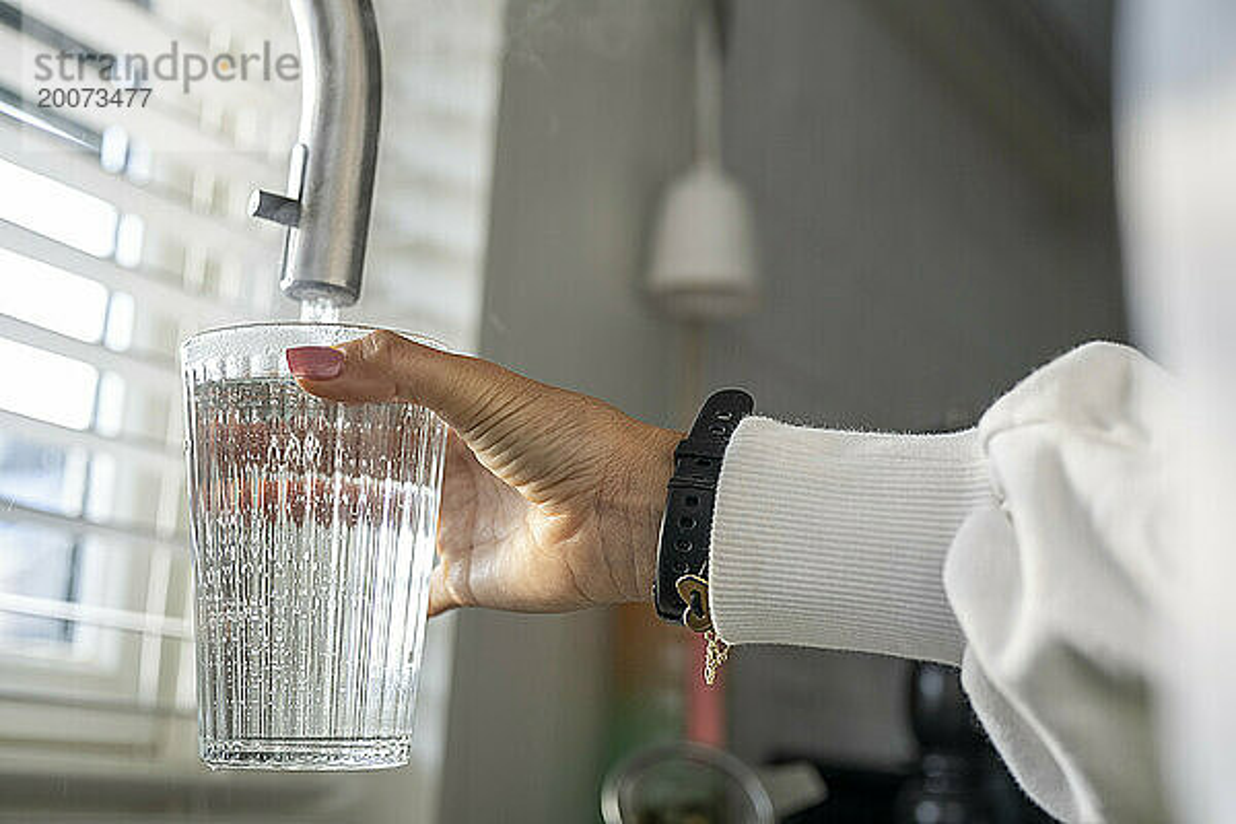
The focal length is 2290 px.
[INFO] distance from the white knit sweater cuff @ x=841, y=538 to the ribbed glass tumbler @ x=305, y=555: 16.8 centimetres
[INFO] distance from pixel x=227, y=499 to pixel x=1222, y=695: 30.5 centimetres
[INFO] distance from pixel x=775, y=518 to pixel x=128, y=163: 27.3 centimetres
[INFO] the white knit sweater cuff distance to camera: 71.1 centimetres
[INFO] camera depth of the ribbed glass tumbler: 65.5 centimetres
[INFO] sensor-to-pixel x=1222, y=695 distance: 47.0 centimetres
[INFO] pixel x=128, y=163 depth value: 81.8 centimetres
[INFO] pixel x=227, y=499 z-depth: 65.9 centimetres
